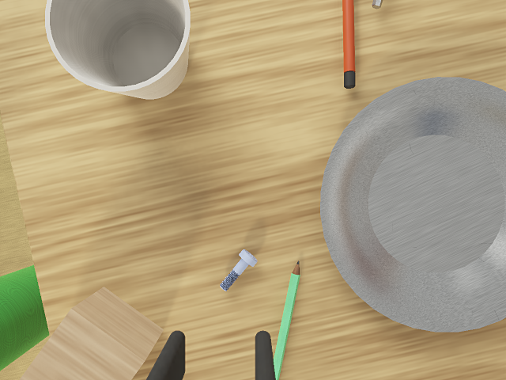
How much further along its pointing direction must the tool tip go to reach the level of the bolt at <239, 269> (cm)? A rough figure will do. Something like 16 cm.
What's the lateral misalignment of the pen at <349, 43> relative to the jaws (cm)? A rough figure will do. About 9 cm right, I think.
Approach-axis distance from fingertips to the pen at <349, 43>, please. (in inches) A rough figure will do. That'd be 7 in.
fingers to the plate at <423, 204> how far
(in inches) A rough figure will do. The gap is 9 in.
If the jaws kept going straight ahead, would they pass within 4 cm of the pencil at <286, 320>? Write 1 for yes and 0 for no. 0
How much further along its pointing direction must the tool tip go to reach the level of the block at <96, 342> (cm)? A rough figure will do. About 11 cm.
